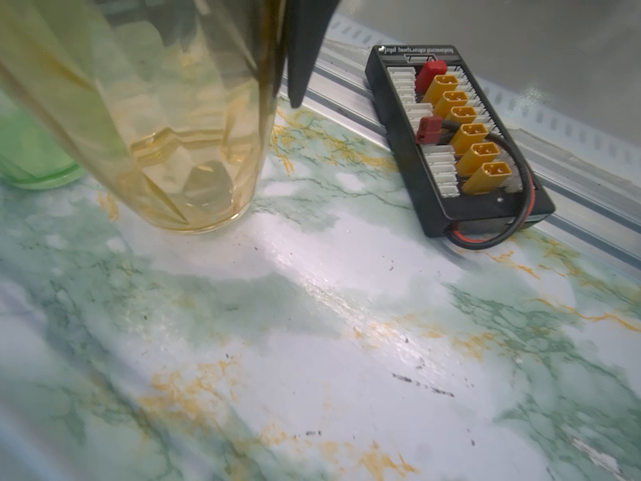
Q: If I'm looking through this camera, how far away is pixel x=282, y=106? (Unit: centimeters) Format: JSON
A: {"result_cm": 19.4}
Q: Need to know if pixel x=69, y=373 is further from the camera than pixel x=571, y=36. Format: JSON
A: {"result": false}
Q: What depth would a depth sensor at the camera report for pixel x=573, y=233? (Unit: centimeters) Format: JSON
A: {"result_cm": 19.1}
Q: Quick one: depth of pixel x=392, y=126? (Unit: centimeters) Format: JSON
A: {"result_cm": 19.1}
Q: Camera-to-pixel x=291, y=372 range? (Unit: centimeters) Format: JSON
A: {"result_cm": 11.4}
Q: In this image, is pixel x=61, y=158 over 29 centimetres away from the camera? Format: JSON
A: {"result": false}
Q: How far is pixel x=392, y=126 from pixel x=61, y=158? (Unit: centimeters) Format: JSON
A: {"result_cm": 20.0}
